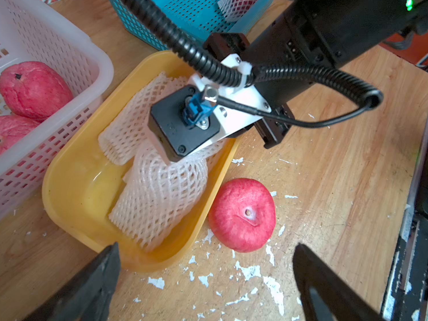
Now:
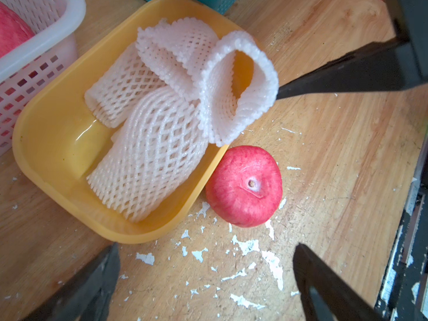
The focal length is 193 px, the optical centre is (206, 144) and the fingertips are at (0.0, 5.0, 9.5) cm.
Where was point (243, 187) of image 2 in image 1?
[239, 215]
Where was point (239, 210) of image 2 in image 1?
[236, 236]
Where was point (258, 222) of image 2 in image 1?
[253, 247]
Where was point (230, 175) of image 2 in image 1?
[228, 204]
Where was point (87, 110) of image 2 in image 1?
[100, 151]
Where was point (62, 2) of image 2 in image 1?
[95, 67]
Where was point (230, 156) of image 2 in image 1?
[229, 187]
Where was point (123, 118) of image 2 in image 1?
[131, 155]
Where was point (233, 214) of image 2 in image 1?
[230, 240]
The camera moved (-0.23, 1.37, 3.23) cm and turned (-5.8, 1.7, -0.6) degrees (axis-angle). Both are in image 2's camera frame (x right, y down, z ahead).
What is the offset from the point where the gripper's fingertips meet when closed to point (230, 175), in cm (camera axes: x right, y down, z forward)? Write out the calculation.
Match in image 1: (228, 204)
Lens distortion: small, but non-square pixels can throw off triangulation
Depth by eye ≈ 16.6 cm
Right of the camera ≈ 2.1 cm
Down from the camera ≈ 2.5 cm
From the fingertips = (right, down, depth) − fingertips = (2.1, 2.5, 16.6) − (0.0, 5.0, 9.5) = (2.1, -2.5, 7.1) cm
Would the fingertips close on that exact spot? no
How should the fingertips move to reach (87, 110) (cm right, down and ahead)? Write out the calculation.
Match in image 1: (100, 151)
Lens distortion: small, but non-square pixels can throw off triangulation
Depth by eye ≈ 21.9 cm
Right of the camera ≈ -13.6 cm
Down from the camera ≈ -3.6 cm
From the fingertips = (right, down, depth) − fingertips = (-13.6, -3.6, 21.9) − (0.0, 5.0, 9.5) = (-13.6, -8.6, 12.4) cm
Would the fingertips close on that exact spot? no
